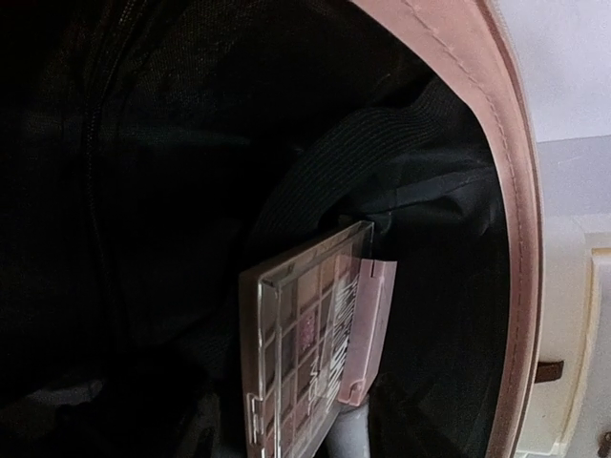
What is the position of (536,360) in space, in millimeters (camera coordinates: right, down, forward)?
(142, 81, 146)

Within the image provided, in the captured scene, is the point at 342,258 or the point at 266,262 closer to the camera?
the point at 266,262

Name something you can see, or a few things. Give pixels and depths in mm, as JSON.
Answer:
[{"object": "palette", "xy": [305, 353], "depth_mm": 107}]

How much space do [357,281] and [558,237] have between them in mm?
378

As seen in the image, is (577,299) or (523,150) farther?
(577,299)

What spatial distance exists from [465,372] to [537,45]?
33.9cm

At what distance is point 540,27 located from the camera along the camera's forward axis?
221 mm

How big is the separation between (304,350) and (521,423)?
16.9 cm

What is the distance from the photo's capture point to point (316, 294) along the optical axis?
10.8cm

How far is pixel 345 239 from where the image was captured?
5.07 inches

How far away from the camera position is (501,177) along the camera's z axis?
137mm

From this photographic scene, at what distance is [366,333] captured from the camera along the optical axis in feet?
0.479

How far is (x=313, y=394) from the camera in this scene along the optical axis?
0.118 m

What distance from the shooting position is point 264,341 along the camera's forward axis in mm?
82

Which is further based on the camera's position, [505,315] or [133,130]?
[505,315]

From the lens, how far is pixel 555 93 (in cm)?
35.1

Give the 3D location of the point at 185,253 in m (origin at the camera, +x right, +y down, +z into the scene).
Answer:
(-0.030, 0.008, 0.084)

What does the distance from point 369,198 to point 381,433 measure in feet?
0.362
